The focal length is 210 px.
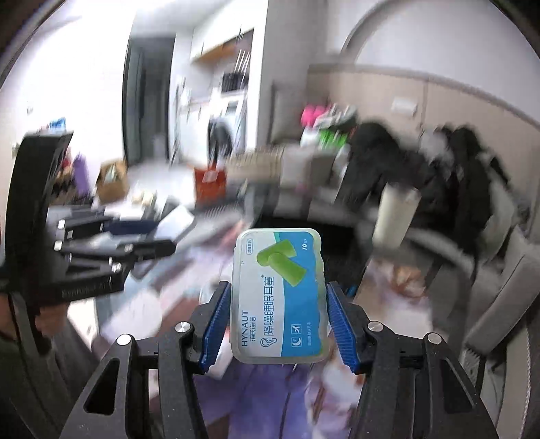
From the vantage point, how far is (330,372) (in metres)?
0.184

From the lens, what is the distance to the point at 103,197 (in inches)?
63.51

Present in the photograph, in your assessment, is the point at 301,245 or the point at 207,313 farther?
the point at 301,245

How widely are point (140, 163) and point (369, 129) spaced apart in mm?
3317

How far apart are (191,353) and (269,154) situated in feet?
4.927

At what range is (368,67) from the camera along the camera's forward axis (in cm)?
115.4

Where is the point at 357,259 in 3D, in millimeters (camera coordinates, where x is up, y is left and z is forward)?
(-52, -116, 260)

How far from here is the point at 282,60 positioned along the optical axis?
1325 millimetres

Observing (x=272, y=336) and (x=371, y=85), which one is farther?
(x=371, y=85)

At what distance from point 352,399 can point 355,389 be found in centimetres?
1.4

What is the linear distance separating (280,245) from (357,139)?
1196mm

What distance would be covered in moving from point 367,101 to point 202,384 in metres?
1.720

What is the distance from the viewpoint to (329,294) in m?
0.102

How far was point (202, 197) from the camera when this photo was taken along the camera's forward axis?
1.608 m

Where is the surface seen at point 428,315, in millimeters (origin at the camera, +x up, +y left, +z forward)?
(-152, -260, 244)

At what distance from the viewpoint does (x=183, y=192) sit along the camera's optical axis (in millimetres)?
1878

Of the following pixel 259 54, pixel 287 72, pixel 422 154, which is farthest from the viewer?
pixel 287 72

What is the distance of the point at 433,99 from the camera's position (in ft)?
2.903

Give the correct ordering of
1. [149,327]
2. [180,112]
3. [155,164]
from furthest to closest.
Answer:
1. [155,164]
2. [180,112]
3. [149,327]

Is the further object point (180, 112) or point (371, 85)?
point (180, 112)

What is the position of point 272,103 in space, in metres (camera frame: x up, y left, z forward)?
(0.899, -0.009, 1.446)

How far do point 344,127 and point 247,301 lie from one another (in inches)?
55.75

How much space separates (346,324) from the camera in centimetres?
7.5
